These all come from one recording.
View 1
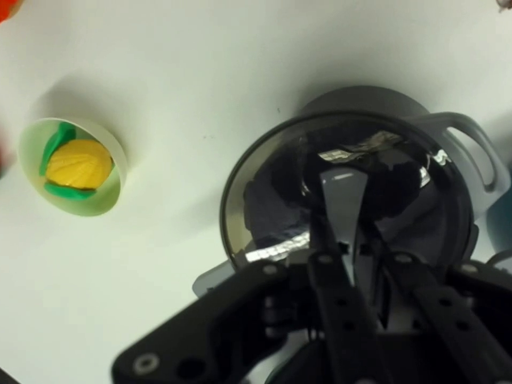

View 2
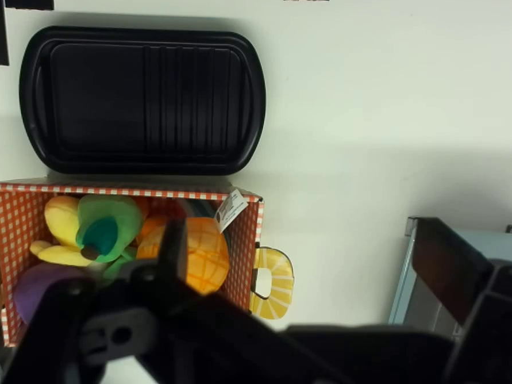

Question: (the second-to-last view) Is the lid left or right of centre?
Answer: right

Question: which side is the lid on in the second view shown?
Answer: left

